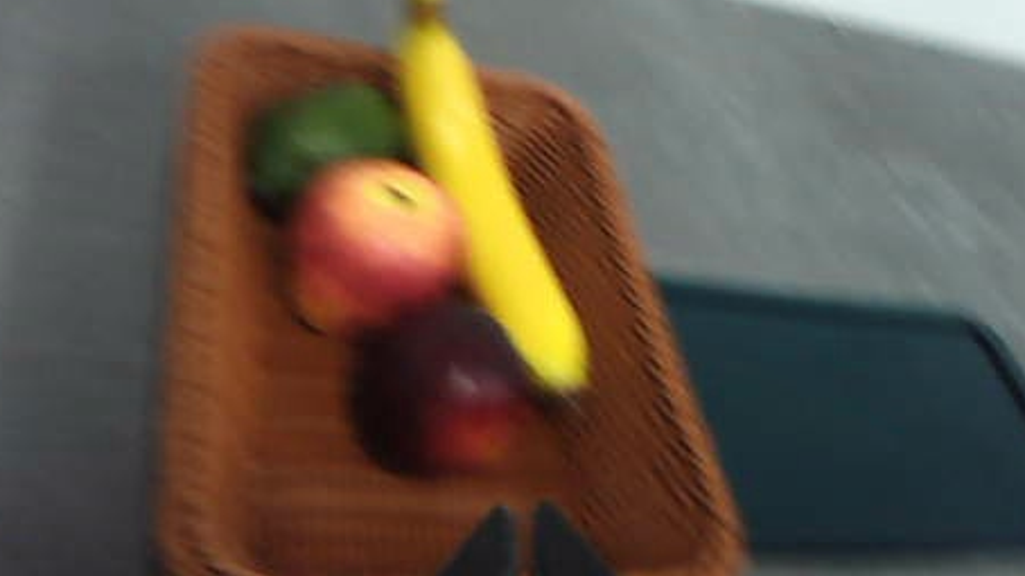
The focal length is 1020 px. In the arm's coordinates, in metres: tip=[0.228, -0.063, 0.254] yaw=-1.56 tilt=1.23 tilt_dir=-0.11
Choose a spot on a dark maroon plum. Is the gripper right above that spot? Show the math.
Dark maroon plum: at (448, 389)
Going straight down, the gripper lands: below the picture
Offset right in the picture ≈ 0.024 m
Offset up in the picture ≈ 0.172 m
Picture right, in the arm's axes = (cos(yaw), sin(yaw)) = (cos(-1.56), sin(-1.56)) = (0.011, -1.000)
Picture up, in the arm's axes = (-sin(yaw), cos(yaw)) = (1.000, 0.011)
Move = offset right × picture right + offset up × picture up = 0.024 × (0.011, -1.000) + 0.172 × (1.000, 0.011) = (0.172, -0.022) m
Target = tip + move = (0.228, -0.063) + (0.172, -0.022) = (0.400, -0.085) m
Distance to move = √(0.172² + (-0.022)²) = 0.173 m
Lined up (within 0.02 m)? 0.173 ≥ 0.02, so no
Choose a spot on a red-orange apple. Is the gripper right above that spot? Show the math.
Red-orange apple: at (371, 242)
Going straight down, the gripper lands: below the picture
Offset right in the picture ≈ -0.012 m
Offset up in the picture ≈ 0.228 m
Picture right, in the arm's axes = (cos(yaw), sin(yaw)) = (cos(-1.56), sin(-1.56)) = (0.011, -1.000)
Picture up, in the arm's axes = (-sin(yaw), cos(yaw)) = (1.000, 0.011)
Move = offset right × picture right + offset up × picture up = -0.012 × (0.011, -1.000) + 0.228 × (1.000, 0.011) = (0.228, 0.015) m
Target = tip + move = (0.228, -0.063) + (0.228, 0.015) = (0.456, -0.048) m
Distance to move = √(0.228² + 0.015²) = 0.228 m
Lined up (within 0.02 m)? 0.228 ≥ 0.02, so no
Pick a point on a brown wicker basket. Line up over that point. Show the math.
Brown wicker basket: at (226, 493)
Going straight down, the gripper lands: below the picture
Offset right in the picture ≈ -0.040 m
Offset up in the picture ≈ 0.131 m
Picture right, in the arm's axes = (cos(yaw), sin(yaw)) = (cos(-1.56), sin(-1.56)) = (0.011, -1.000)
Picture up, in the arm's axes = (-sin(yaw), cos(yaw)) = (1.000, 0.011)
Move = offset right × picture right + offset up × picture up = -0.040 × (0.011, -1.000) + 0.131 × (1.000, 0.011) = (0.131, 0.041) m
Target = tip + move = (0.228, -0.063) + (0.131, 0.041) = (0.359, -0.022) m
Distance to move = √(0.131² + 0.041²) = 0.137 m
Already lined up (within 0.02 m)? 0.137 ≥ 0.02, so no
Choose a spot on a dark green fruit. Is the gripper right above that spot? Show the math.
Dark green fruit: at (317, 138)
Going straight down, the gripper lands: below the picture
Offset right in the picture ≈ -0.042 m
Offset up in the picture ≈ 0.295 m
Picture right, in the arm's axes = (cos(yaw), sin(yaw)) = (cos(-1.56), sin(-1.56)) = (0.011, -1.000)
Picture up, in the arm's axes = (-sin(yaw), cos(yaw)) = (1.000, 0.011)
Move = offset right × picture right + offset up × picture up = -0.042 × (0.011, -1.000) + 0.295 × (1.000, 0.011) = (0.295, 0.045) m
Target = tip + move = (0.228, -0.063) + (0.295, 0.045) = (0.523, -0.018) m
Distance to move = √(0.295² + 0.045²) = 0.298 m
Lined up (within 0.02 m)? 0.298 ≥ 0.02, so no
